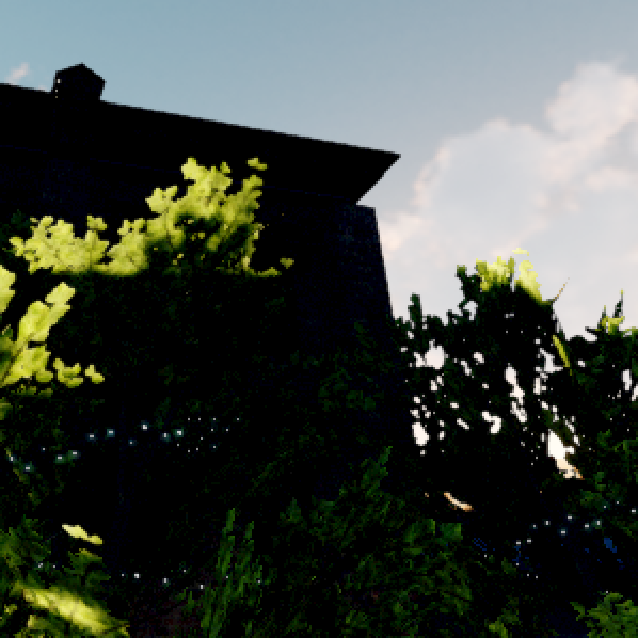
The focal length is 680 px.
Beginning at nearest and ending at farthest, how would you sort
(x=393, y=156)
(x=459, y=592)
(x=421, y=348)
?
(x=459, y=592) → (x=421, y=348) → (x=393, y=156)

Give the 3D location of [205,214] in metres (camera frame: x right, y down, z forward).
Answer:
(-1.04, -0.97, 6.04)

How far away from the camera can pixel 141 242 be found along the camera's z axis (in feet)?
19.0

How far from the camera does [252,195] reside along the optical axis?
6.24 meters

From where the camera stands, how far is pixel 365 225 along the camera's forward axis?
12.3m

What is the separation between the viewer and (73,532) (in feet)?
11.8

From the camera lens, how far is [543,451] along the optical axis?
29.7ft

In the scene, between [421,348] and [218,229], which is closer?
[218,229]

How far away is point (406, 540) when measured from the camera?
202 inches

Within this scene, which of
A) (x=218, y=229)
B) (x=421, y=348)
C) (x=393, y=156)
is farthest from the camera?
(x=393, y=156)

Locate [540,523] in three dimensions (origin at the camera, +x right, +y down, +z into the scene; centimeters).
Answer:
(248, 227, 939)

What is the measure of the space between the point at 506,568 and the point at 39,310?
5.93 meters

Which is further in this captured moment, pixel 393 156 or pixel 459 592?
pixel 393 156

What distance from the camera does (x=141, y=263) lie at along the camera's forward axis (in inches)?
231

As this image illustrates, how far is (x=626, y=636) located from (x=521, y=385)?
2.81 meters

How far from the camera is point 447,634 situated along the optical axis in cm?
777

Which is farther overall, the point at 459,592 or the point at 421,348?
the point at 421,348

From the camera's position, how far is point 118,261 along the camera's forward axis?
226 inches

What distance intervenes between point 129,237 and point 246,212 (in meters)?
1.15

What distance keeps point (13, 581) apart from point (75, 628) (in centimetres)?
43

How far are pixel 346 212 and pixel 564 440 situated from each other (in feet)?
18.3

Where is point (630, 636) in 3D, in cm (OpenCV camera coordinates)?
(241, 245, 678)

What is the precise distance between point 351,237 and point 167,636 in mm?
6530
